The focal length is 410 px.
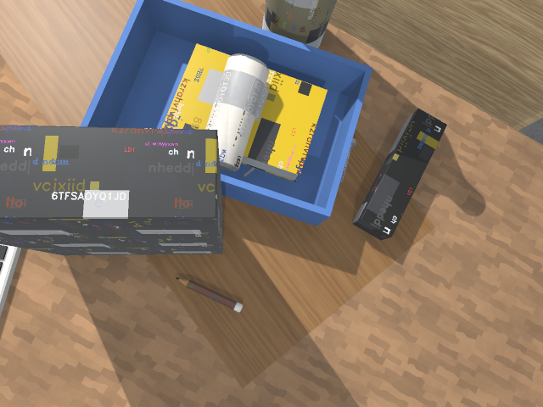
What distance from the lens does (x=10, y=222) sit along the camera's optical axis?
9.69 inches

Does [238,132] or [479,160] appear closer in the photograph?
[238,132]

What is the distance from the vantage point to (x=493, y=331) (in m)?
0.539

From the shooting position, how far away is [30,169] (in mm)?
239

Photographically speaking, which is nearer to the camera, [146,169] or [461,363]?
[146,169]

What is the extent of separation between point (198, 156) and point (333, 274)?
33.0 centimetres

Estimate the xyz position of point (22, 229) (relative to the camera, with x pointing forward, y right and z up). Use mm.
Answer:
(275, -168, -17)

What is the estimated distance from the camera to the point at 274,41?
50.9 cm

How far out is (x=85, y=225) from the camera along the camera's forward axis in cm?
26.5

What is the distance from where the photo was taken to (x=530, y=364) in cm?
53.5

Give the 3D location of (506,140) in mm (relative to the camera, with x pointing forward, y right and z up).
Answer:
(597, 344, 92)

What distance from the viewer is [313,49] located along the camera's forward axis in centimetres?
50.8

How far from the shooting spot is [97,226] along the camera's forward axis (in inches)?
10.61

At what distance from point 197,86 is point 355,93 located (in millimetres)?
204

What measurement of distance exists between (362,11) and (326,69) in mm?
520

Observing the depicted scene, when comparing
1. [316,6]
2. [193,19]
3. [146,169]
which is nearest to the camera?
[146,169]

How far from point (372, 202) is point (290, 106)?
0.161 meters
